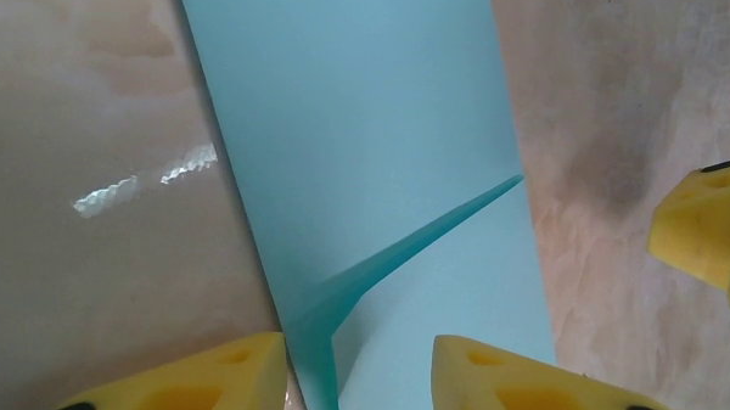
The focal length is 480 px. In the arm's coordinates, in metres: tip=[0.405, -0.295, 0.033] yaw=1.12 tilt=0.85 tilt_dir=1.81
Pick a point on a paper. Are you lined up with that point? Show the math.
Paper: pixel (335, 1)
Where the gripper would land if lowered straight down: (317, 340)
Offset right in the picture ~ 0.003 m
Offset up in the picture ~ 0.075 m
Picture right, in the arm's axes = (cos(yaw), sin(yaw)) = (cos(1.12), sin(1.12)) = (0.436, 0.900)
Picture up, in the arm's axes = (-sin(yaw), cos(yaw)) = (-0.900, 0.436)
Move = offset right * picture right + offset up * picture up = 0.003 * (0.436, 0.900) + 0.075 * (-0.900, 0.436) = (-0.066, 0.035) m
Target = tip + move = (0.405, -0.295) + (-0.066, 0.035) = (0.339, -0.260) m
Length of the move = sqrt((-0.066)**2 + 0.035**2) = 0.075 m
Lined up (within 0.02 m)? 0.075 >= 0.02, so no
